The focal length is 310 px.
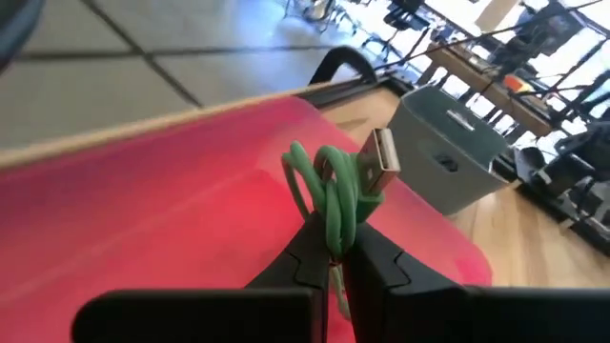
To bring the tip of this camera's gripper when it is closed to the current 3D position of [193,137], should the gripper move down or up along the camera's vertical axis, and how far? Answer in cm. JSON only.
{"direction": "up", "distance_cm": 4.2}

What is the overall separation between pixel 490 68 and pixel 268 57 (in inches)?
69.33

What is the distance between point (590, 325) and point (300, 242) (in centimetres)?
5.6

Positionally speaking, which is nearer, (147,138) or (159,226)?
(147,138)

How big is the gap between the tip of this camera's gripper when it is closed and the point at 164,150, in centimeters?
12.4

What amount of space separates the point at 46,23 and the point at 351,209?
216.6 cm

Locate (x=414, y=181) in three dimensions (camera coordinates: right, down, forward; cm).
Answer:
(12.1, 0.8, 34.9)

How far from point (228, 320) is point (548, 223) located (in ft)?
2.12

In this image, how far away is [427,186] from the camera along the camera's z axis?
342 mm

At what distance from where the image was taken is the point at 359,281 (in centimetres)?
7.6

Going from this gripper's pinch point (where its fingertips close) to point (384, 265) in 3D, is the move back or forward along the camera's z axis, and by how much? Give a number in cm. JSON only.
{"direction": "back", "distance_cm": 4.2}

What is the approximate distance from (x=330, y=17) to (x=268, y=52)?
6.573ft

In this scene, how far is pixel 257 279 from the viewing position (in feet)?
0.20

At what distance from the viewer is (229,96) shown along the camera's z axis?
194.4 centimetres

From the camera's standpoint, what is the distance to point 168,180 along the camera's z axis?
7.99 inches

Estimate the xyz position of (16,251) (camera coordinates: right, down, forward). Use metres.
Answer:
(-0.132, 0.035, 0.138)

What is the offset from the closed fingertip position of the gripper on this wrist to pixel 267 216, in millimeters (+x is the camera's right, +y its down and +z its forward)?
(-40, 13, 125)

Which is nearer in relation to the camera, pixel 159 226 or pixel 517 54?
pixel 159 226

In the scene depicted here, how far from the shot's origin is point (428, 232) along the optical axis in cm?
20.8

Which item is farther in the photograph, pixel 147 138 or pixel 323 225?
pixel 147 138

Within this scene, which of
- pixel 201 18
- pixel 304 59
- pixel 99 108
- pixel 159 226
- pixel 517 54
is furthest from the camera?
pixel 304 59

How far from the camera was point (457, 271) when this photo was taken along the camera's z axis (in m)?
0.20

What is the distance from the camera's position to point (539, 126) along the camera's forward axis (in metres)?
1.51

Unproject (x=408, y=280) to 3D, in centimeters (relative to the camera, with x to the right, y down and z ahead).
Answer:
(2.0, 2.1, 6.1)

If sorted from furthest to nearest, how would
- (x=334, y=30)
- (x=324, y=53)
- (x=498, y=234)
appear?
1. (x=334, y=30)
2. (x=324, y=53)
3. (x=498, y=234)

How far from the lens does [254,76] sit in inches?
91.54

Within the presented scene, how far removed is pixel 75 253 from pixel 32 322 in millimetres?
33
